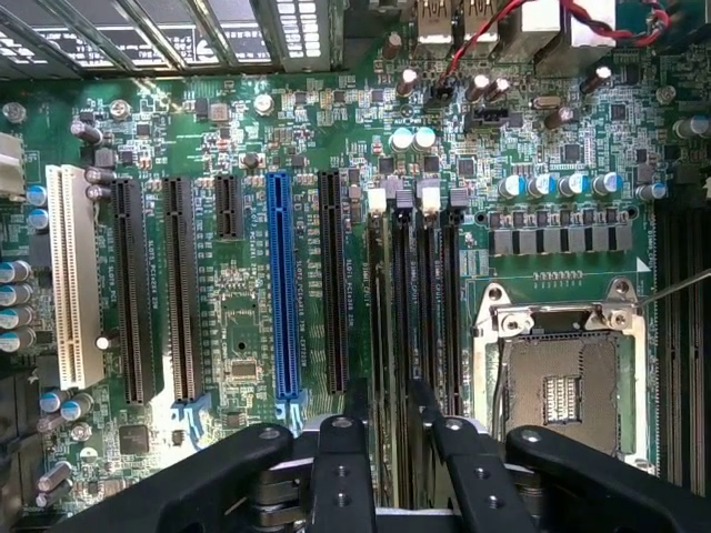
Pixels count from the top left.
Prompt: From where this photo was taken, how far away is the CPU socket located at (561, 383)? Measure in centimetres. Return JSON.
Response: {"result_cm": 18.8}

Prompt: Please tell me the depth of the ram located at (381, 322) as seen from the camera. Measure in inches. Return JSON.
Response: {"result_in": 7.3}

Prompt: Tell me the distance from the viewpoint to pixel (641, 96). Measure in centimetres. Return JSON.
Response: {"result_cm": 18.8}

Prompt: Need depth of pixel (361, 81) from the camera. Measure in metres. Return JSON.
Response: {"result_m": 0.183}

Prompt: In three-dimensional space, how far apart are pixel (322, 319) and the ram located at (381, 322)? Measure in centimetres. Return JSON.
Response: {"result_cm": 2.5}

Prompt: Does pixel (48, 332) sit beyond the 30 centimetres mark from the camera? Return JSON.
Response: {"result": false}

